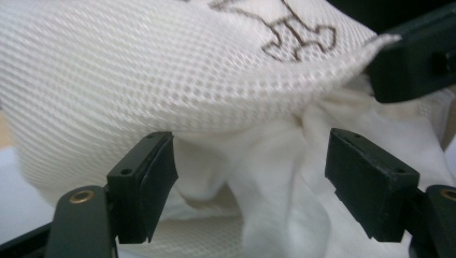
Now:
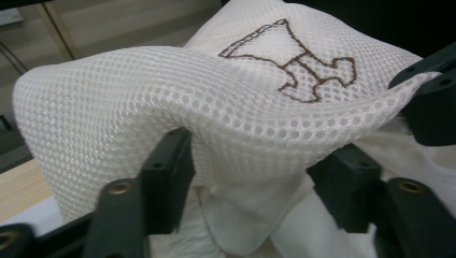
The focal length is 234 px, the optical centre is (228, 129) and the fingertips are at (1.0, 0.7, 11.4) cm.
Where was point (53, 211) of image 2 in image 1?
[11, 160]
